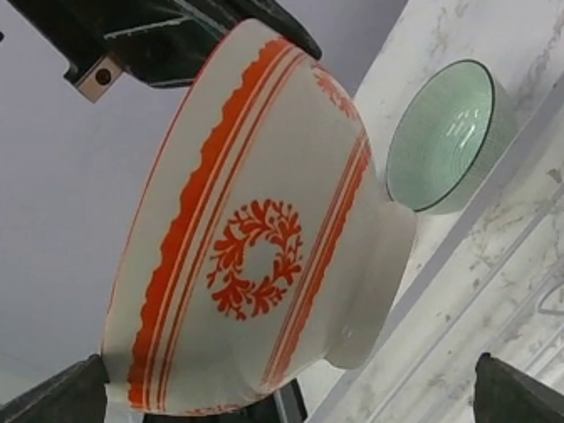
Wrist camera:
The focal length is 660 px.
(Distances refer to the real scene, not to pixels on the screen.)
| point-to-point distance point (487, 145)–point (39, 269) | 64.6cm |
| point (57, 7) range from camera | 23.9cm |
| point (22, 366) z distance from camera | 50.2cm |
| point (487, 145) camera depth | 41.7cm |
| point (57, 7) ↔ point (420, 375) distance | 35.9cm |
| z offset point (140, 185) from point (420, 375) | 35.4cm |
